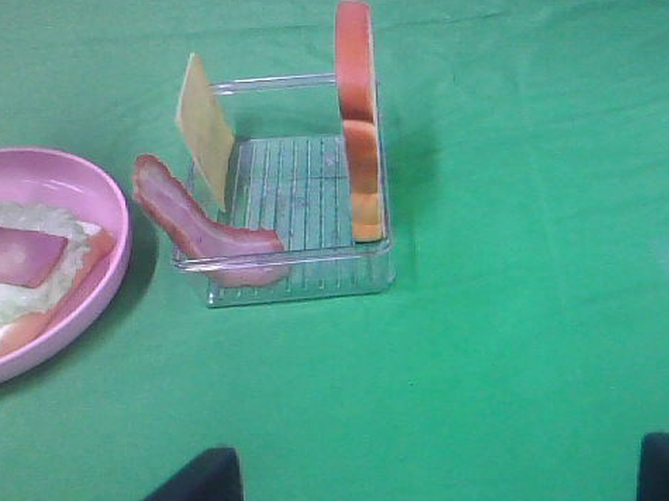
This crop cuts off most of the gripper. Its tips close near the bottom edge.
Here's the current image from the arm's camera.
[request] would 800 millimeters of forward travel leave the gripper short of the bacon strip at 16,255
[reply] no
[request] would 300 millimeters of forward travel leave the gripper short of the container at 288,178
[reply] yes
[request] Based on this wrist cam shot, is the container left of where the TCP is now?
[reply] yes
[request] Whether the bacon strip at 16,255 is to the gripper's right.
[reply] no
